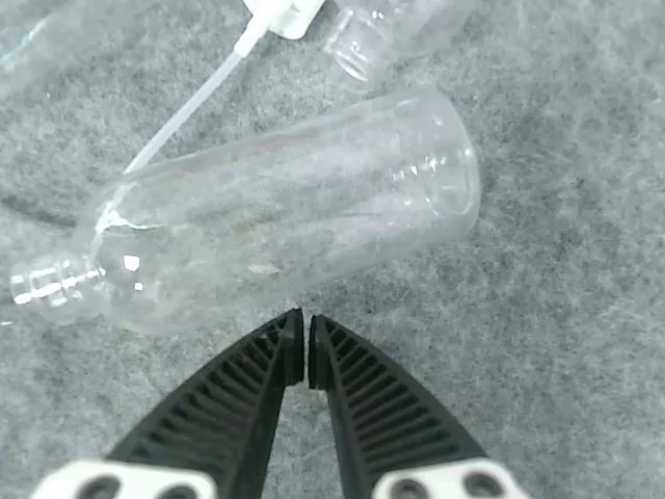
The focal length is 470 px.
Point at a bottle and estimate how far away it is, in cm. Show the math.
Pixel: (282, 222)
Edge pixels: (17, 299), (472, 147)
Size in pixels = sqrt((472 - 17)^2 + (299 - 147)^2) = 480 px
Physical size ≈ 13.7 cm
Depth = focal length * physical size / size in pixels = 470 * 13.7 / 480 = 13.4 cm
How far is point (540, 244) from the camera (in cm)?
14.7
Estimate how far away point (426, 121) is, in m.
0.147
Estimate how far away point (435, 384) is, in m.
0.137
